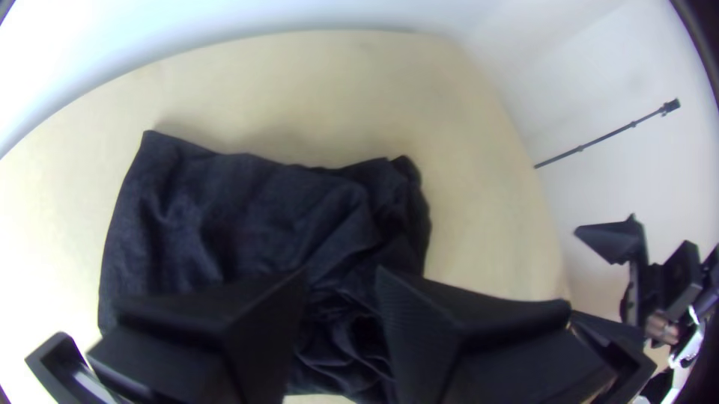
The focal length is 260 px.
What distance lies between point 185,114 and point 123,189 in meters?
0.102

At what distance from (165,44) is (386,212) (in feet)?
1.398

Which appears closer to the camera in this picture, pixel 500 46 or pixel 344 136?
pixel 344 136

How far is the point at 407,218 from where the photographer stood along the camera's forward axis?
249mm

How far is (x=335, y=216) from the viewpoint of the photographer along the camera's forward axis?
0.214 m

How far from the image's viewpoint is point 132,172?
17.3cm

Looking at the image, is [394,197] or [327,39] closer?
[394,197]

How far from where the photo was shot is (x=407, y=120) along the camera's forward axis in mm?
328

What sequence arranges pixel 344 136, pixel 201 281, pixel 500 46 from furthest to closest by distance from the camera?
pixel 500 46
pixel 344 136
pixel 201 281

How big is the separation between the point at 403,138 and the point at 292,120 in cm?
14.1

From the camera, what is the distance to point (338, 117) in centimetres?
28.8

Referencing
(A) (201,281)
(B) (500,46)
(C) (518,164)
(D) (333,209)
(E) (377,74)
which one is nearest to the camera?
(A) (201,281)

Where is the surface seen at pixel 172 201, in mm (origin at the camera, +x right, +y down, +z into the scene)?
(-140, -4, 182)

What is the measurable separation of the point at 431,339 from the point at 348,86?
12.37 inches

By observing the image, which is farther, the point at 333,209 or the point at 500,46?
the point at 500,46

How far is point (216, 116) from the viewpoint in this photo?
0.235m

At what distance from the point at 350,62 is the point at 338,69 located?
0.096ft

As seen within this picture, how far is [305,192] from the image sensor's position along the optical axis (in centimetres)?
21.5

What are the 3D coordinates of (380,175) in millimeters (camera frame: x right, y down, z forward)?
(37, -30, 243)

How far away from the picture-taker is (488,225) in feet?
1.117

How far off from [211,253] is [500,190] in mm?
420

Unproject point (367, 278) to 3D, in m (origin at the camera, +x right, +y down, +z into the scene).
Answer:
(0.021, 0.059, 0.207)

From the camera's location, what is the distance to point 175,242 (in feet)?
0.585
